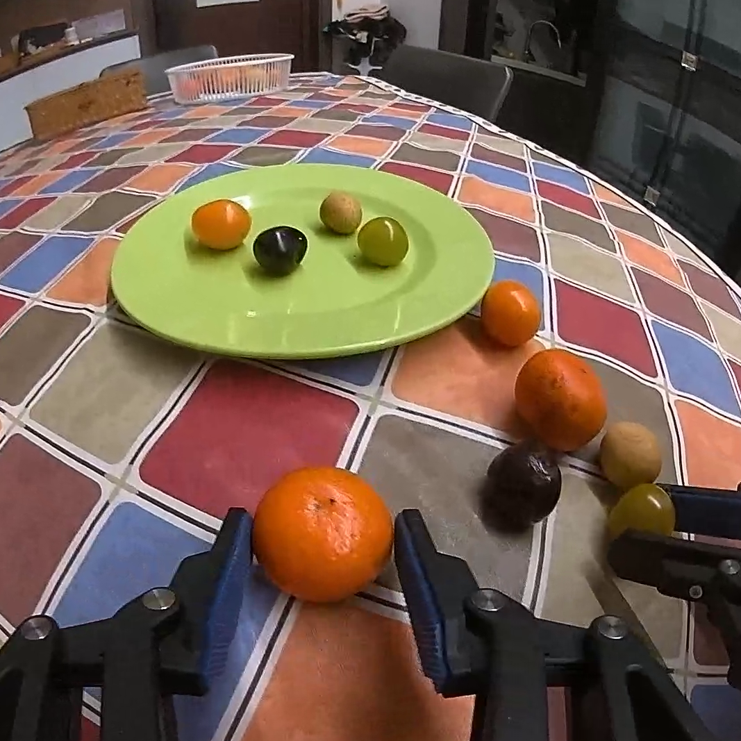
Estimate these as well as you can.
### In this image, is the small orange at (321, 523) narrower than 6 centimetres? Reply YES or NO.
YES

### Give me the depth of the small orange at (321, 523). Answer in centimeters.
approximately 10.6 centimetres

